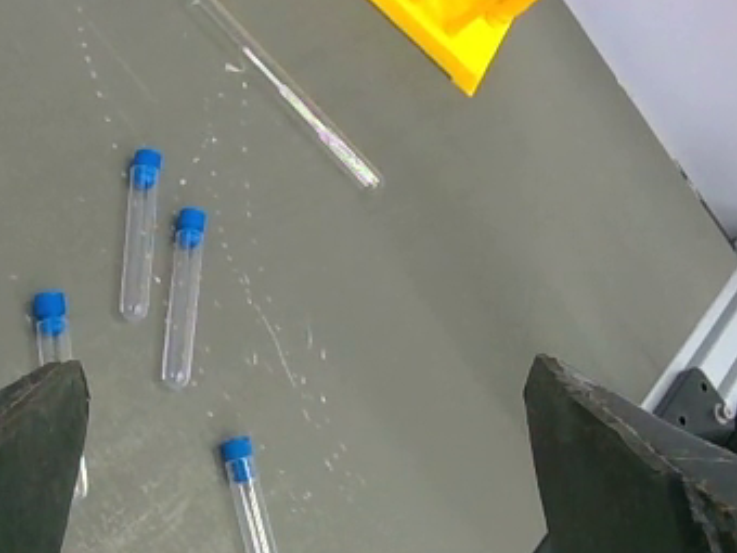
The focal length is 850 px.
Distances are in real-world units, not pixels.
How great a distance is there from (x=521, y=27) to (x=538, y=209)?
6.03 inches

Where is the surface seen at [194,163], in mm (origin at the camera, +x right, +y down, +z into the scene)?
(-89, -57, 425)

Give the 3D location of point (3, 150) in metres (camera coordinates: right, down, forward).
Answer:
(-0.164, -0.057, 0.367)

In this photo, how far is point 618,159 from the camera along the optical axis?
2.134ft

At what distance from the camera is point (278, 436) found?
15.80 inches

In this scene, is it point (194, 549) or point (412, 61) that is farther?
point (412, 61)

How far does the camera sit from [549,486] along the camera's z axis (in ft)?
0.45

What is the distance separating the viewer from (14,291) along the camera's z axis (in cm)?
35.0

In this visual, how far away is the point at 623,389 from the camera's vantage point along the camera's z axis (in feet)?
1.84

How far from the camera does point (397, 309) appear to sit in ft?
1.55

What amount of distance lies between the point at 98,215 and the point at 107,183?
0.02 meters

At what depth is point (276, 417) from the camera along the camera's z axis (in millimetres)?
404

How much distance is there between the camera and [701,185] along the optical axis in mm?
751

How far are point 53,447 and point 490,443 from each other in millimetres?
377

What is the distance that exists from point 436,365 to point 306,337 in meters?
0.08

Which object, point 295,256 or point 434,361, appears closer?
point 295,256

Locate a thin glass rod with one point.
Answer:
(295,100)

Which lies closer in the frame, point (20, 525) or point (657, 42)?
point (20, 525)
